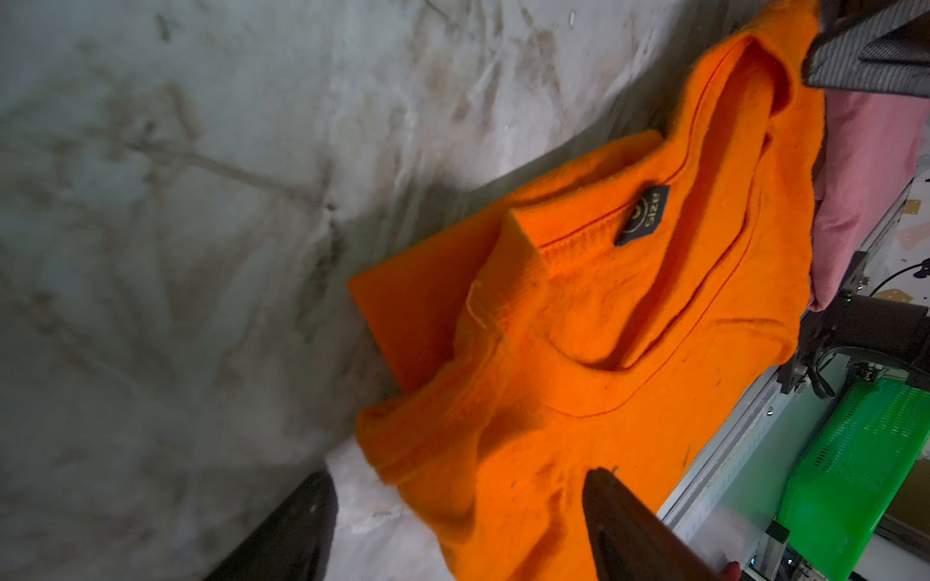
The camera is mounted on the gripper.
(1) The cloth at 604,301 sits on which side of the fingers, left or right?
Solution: right
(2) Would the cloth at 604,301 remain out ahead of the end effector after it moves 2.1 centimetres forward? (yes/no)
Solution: yes
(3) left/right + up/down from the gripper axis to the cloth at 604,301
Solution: right by 5.3 centimetres, then up by 3.3 centimetres
